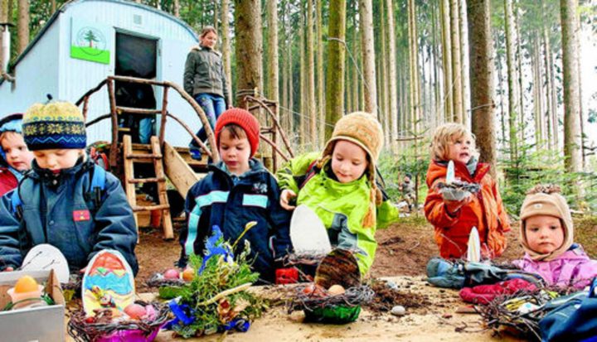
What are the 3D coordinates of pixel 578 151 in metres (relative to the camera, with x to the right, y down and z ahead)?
(6.16, -0.44, 9.24)

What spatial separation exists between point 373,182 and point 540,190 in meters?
0.97

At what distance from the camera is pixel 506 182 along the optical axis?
27.0 ft

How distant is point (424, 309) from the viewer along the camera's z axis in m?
2.02

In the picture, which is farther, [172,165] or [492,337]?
[172,165]

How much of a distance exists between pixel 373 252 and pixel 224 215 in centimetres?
91

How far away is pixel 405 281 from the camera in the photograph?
109 inches

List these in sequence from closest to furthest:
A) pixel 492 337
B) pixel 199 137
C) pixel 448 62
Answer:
pixel 492 337
pixel 199 137
pixel 448 62

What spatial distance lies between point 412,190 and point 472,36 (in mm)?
5415

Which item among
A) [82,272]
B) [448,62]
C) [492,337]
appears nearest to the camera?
[492,337]

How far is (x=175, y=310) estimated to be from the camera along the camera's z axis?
1.48 metres

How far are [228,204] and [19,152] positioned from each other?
189cm

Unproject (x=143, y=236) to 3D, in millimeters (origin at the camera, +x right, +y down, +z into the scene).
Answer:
(-2394, 1009, 6469)

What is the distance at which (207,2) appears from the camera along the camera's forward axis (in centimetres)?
3062

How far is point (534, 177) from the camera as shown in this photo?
25.3 feet

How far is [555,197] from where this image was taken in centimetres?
233

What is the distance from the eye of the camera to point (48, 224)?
2.23 metres

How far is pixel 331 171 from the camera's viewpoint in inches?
101

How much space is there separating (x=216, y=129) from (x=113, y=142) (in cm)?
392

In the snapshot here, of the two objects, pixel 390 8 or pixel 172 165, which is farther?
pixel 390 8

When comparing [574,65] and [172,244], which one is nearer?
[172,244]

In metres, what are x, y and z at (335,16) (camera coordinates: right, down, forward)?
(0.61, -2.53, 6.89)

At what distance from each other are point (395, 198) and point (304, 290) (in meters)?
8.83
